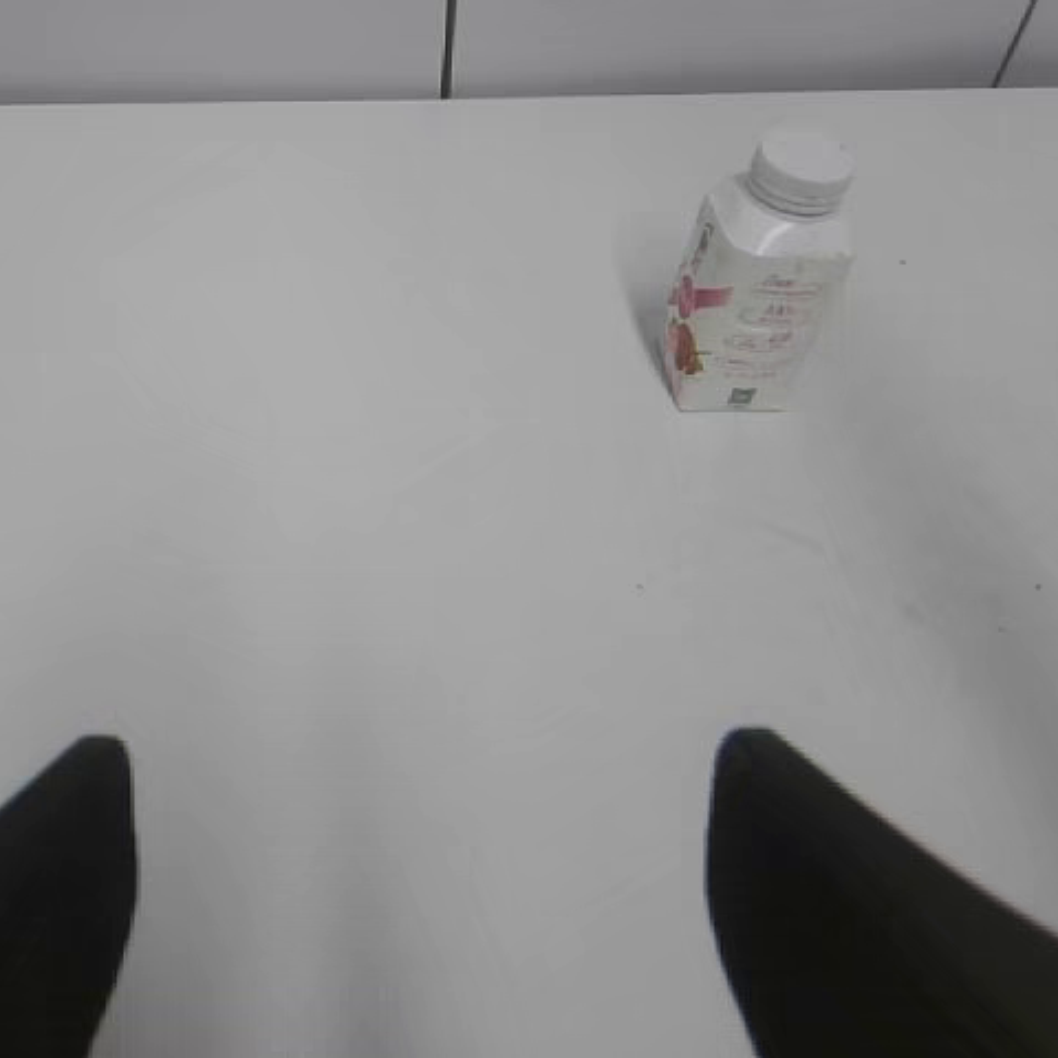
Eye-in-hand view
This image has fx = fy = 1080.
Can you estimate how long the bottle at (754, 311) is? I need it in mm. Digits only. 126
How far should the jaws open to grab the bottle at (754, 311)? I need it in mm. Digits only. 66
